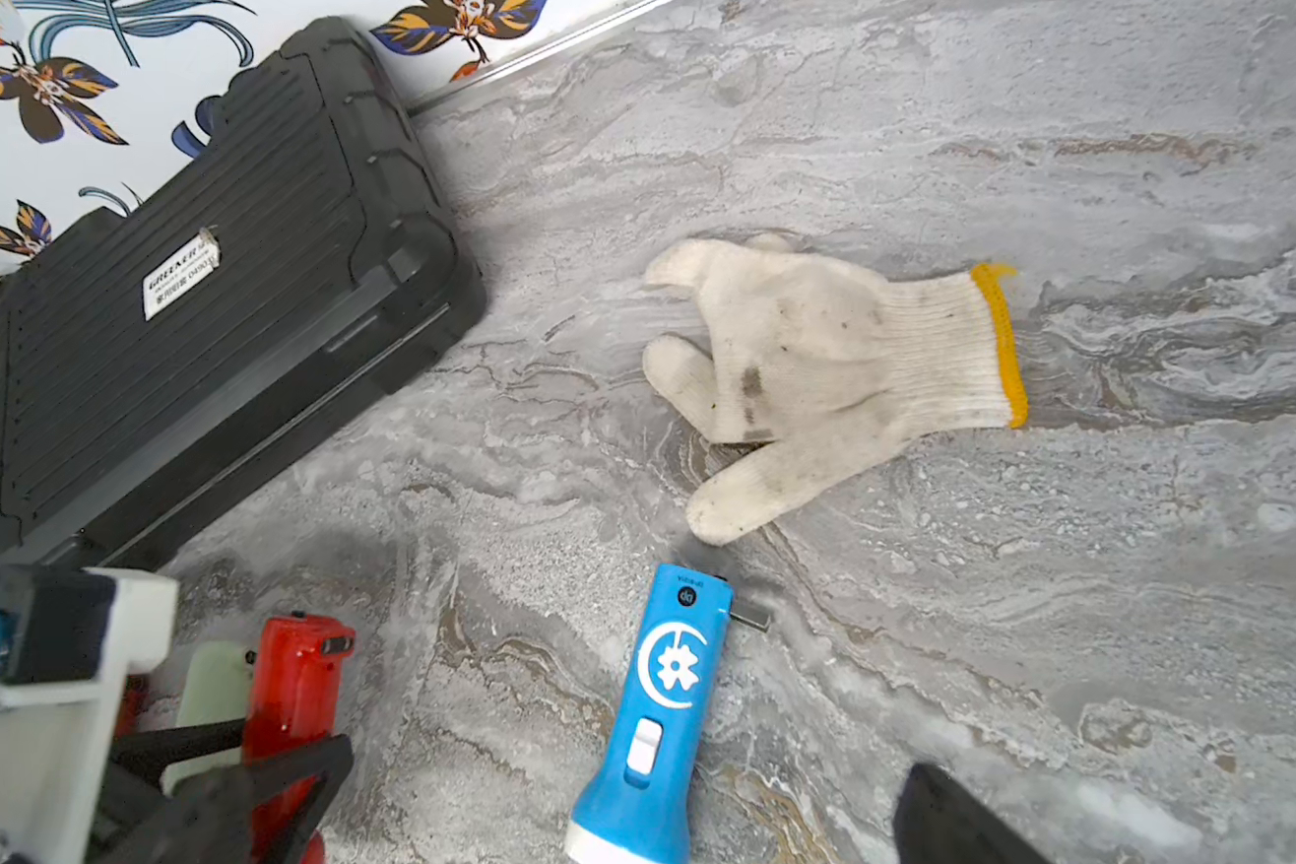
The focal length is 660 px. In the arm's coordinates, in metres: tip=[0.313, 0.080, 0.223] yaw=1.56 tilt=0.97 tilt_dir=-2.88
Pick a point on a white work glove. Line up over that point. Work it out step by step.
White work glove: at (853, 361)
Where the gripper would land: (773, 788)
Error right in the image ≈ 0.060 m
Error up in the image ≈ 0.169 m
Image right, in the arm's axes = (cos(yaw), sin(yaw)) = (cos(1.56), sin(1.56)) = (0.011, 1.000)
Image up, in the arm's axes = (-sin(yaw), cos(yaw)) = (-1.000, 0.011)
Move = error right × image right + error up × image up = 0.060 × (0.011, 1.000) + 0.169 × (-1.000, 0.011) = (-0.168, 0.062) m
New position = tip + move = (0.313, 0.080) + (-0.168, 0.062) = (0.145, 0.142) m
Distance to move = √((-0.168)² + 0.062²) = 0.179 m
Lined up already (within 0.02 m)? 0.179 ≥ 0.02, so no
